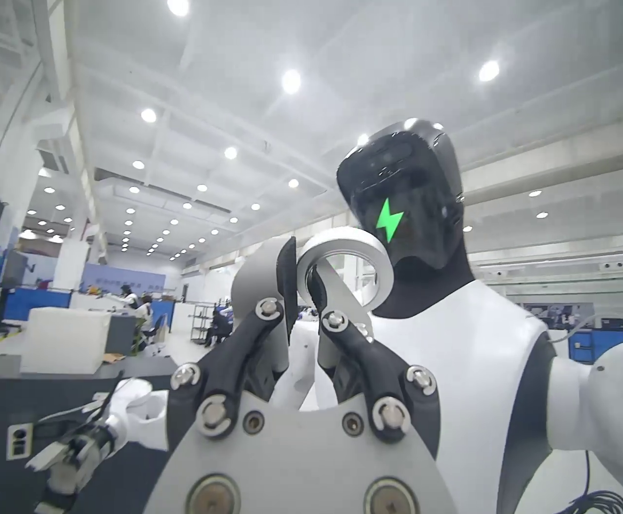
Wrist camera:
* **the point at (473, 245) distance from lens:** 6.18 meters
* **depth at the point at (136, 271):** 6.53 meters
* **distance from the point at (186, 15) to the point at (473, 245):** 7.43 meters
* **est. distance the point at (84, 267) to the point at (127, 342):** 4.72 meters
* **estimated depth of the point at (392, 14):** 2.63 meters
